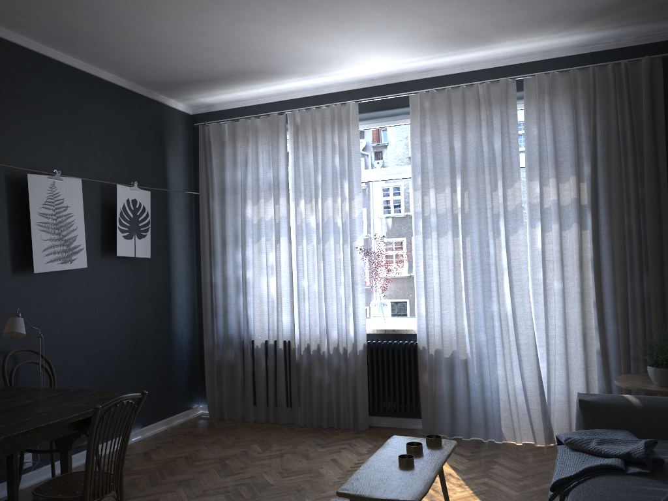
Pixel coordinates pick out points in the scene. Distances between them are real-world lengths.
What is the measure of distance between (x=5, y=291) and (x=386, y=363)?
2.86 metres

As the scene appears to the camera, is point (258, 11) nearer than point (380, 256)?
Yes

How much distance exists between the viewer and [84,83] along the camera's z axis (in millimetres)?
4441

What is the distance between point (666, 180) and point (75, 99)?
14.3 feet

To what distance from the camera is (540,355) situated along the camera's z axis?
14.3 feet

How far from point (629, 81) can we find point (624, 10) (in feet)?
1.75

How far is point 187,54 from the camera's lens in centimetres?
432

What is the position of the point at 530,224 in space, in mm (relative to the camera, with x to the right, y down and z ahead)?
(1492, -266, 4387)

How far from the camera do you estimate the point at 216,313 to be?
544cm

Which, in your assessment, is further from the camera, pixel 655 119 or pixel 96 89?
pixel 96 89

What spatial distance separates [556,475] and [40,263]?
3386 mm

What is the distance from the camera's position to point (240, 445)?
4559mm

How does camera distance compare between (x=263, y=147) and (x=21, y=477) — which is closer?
(x=21, y=477)

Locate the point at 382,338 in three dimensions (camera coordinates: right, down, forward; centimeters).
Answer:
(42, 68, 500)

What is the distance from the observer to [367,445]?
14.5 ft

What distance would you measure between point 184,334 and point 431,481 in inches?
149

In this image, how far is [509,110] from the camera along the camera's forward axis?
4446 mm

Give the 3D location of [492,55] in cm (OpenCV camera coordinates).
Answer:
(125, -161, 456)

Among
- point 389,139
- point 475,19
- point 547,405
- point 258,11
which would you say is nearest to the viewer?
point 258,11

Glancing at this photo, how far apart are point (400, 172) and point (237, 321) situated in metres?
2.01

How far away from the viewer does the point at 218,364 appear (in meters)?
5.43

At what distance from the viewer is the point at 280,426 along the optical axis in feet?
16.7

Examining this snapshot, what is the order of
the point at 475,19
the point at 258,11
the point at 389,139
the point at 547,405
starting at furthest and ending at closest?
the point at 389,139 → the point at 547,405 → the point at 475,19 → the point at 258,11
